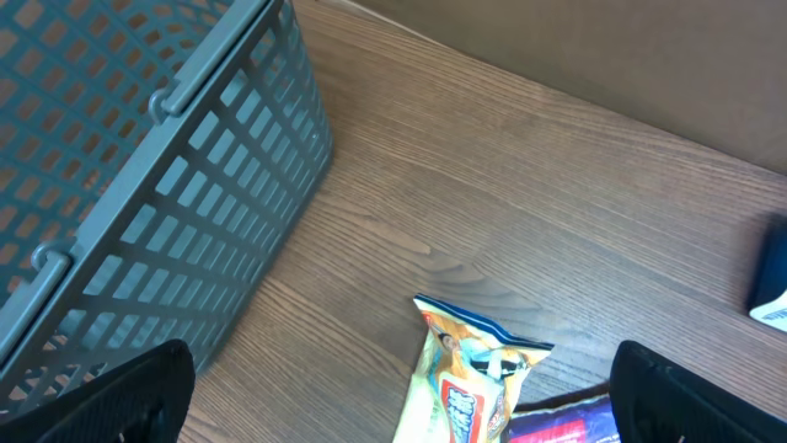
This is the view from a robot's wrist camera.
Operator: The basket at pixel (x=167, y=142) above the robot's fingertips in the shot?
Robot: yes
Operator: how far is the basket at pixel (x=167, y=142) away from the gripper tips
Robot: 19.1 cm
